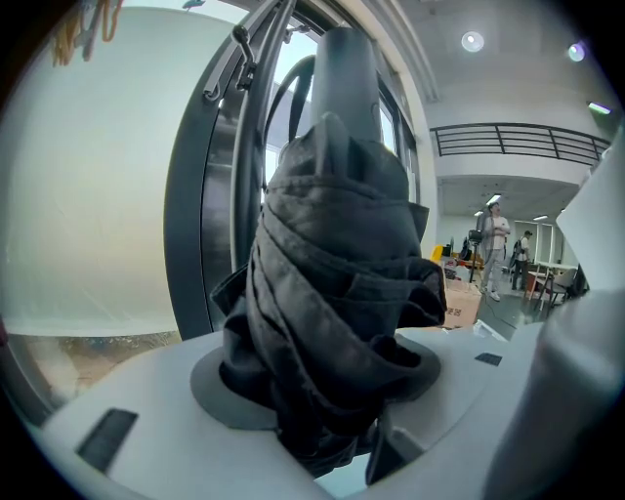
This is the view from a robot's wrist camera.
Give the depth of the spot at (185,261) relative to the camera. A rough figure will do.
Maybe 10 in.

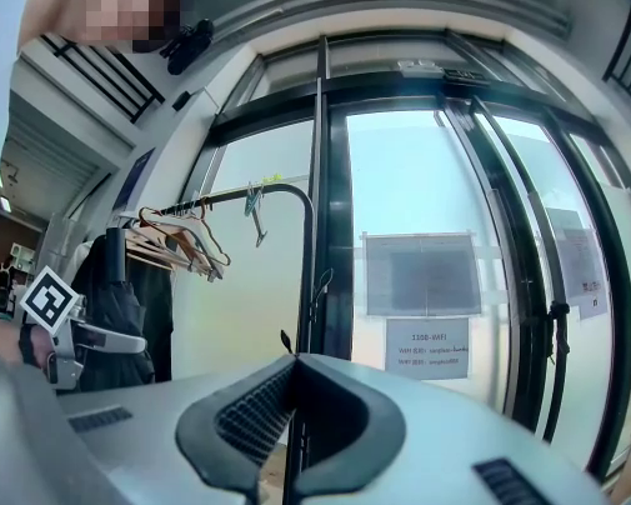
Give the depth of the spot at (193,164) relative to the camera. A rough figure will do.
Maybe 43 in.

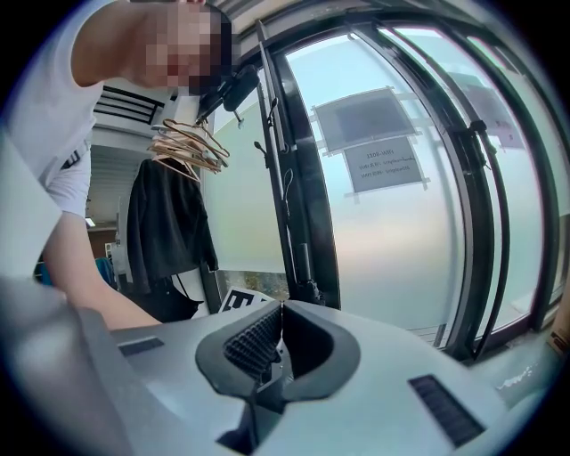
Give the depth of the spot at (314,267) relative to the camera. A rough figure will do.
Maybe 24 in.

